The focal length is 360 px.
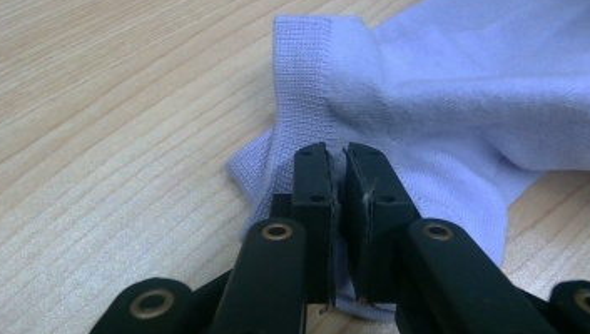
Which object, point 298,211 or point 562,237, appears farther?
point 562,237

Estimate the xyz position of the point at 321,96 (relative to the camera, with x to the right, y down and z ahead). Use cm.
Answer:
(0.7, -1.9, 9.6)

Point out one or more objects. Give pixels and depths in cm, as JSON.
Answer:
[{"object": "sock", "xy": [467, 89], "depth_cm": 9.3}]

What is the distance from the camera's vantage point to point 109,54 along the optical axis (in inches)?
5.42

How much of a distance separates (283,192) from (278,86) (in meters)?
0.029

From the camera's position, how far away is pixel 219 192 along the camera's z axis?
0.378 ft

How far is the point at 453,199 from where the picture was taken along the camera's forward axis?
95 millimetres

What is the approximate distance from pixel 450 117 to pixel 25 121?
0.448 feet

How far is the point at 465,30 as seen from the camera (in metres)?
0.128

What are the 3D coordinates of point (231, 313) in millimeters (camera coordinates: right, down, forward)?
(-9, 21, 53)

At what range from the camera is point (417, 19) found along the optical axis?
0.448 feet

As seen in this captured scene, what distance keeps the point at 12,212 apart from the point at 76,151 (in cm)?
2.5

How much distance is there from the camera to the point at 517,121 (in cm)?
9.4

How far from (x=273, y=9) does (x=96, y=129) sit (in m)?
0.083

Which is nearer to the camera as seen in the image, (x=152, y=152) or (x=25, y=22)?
(x=152, y=152)

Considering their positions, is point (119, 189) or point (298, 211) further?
point (119, 189)

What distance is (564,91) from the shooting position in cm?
8.8

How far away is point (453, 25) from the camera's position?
0.131 metres
